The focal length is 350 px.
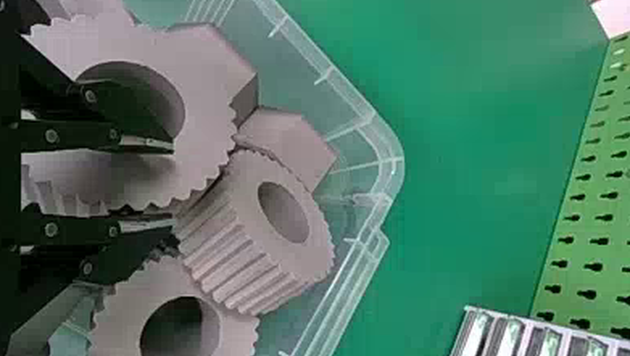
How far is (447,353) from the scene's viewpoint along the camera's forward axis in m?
0.482

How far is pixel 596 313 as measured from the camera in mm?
520

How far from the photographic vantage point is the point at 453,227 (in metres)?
0.521

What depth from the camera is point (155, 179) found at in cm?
15.3

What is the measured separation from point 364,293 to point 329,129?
0.226 m

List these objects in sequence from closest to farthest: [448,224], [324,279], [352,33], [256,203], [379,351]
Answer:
[256,203] < [324,279] < [379,351] < [352,33] < [448,224]

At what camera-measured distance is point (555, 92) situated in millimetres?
724

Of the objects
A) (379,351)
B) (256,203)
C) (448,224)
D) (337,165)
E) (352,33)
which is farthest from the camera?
(448,224)

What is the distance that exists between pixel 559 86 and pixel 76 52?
869 millimetres

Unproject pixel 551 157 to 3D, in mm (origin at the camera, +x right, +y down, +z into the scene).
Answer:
(468, -41, 686)

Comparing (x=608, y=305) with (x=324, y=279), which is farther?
(x=608, y=305)

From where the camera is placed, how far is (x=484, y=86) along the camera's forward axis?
1.981 ft

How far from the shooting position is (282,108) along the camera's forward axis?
1.049 feet

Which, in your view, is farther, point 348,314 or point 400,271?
point 400,271

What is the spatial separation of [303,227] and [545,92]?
0.690m

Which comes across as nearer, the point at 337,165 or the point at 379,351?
the point at 337,165

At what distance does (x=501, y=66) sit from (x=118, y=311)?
694mm

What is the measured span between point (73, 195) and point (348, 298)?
0.184 meters

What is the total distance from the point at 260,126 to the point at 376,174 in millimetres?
108

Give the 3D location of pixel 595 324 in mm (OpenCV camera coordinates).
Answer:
(417, 219, 512)

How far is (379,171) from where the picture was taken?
293 millimetres

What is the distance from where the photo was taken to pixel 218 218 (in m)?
0.207

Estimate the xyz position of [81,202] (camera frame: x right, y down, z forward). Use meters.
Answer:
(-0.093, 0.010, 0.137)
